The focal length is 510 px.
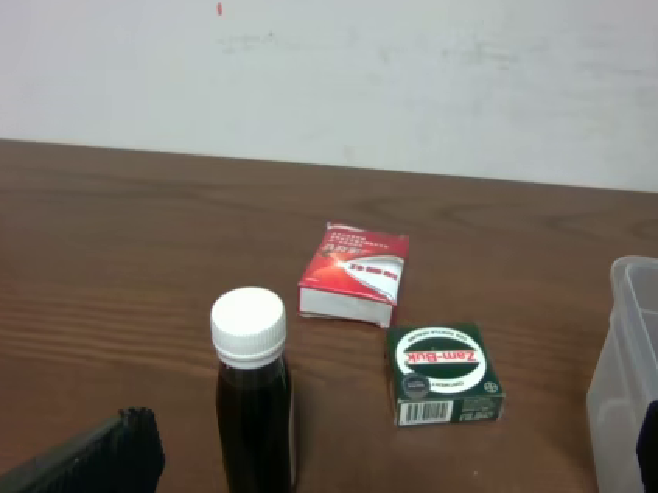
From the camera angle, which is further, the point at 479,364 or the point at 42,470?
the point at 479,364

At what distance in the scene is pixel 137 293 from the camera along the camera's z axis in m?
0.41

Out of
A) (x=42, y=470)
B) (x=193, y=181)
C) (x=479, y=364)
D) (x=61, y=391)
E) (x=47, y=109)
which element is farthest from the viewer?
(x=47, y=109)

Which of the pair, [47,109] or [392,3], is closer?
[392,3]

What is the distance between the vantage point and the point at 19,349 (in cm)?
35.2

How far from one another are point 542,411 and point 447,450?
0.231 feet

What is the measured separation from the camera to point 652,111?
0.53 m

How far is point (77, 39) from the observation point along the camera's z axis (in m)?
0.60

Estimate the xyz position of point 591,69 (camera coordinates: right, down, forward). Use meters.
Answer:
(0.284, -0.192, 0.516)

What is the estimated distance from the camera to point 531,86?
1.756ft

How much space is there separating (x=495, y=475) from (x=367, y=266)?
0.17 metres

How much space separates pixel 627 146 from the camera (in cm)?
55.0

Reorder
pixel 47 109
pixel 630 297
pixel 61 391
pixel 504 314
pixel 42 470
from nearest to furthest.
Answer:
pixel 42 470, pixel 630 297, pixel 61 391, pixel 504 314, pixel 47 109

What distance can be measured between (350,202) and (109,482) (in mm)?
469

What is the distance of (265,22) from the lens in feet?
1.81

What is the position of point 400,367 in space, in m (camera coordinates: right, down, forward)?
(0.043, 0.072, 0.298)

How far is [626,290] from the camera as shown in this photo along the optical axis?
0.25 meters

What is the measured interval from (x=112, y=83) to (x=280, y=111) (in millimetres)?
197

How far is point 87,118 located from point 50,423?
17.68 inches

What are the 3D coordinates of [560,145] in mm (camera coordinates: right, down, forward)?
(270, -118, 563)

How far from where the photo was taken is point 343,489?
0.26 meters

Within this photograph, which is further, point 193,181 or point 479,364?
point 193,181

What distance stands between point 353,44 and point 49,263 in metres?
0.36
